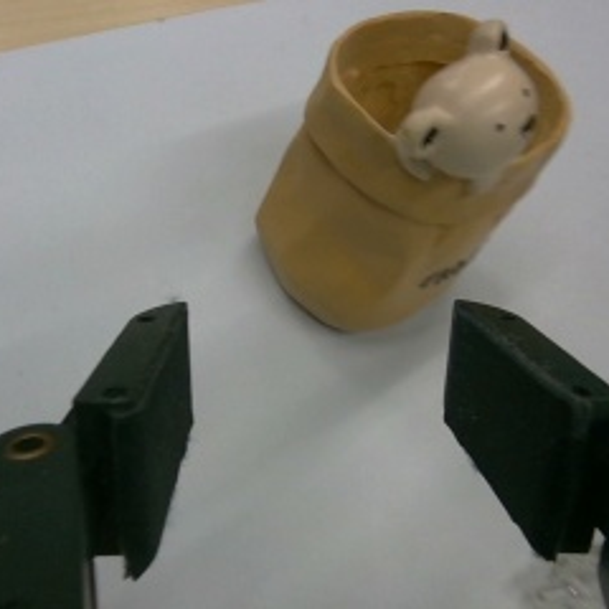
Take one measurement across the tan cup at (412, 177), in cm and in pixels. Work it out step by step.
Real size ~ 6.6 cm
Edges: (308, 103), (490, 232)
Apparent size = sqrt((490 - 308)**2 + (232 - 103)**2) = 223 px
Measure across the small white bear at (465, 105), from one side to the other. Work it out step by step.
Real size ~ 2.5 cm
Edges: (434, 77), (519, 154)
Apparent size = sqrt((519 - 434)**2 + (154 - 77)**2) = 115 px
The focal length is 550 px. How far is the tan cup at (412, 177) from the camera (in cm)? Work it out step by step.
Depth = focal length * real size / apparent size = 550 * 6.6 / 223 = 16.3 cm
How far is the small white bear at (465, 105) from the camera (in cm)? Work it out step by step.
Depth = focal length * real size / apparent size = 550 * 2.5 / 115 = 12.0 cm
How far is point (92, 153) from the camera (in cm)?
22.3
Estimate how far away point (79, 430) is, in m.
0.071
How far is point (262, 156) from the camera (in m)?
0.240
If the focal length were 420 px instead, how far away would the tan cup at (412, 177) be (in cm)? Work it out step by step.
Depth = focal length * real size / apparent size = 420 * 6.6 / 223 = 12.4 cm
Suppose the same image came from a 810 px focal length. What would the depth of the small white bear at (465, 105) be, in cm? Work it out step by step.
Depth = focal length * real size / apparent size = 810 * 2.5 / 115 = 17.6 cm
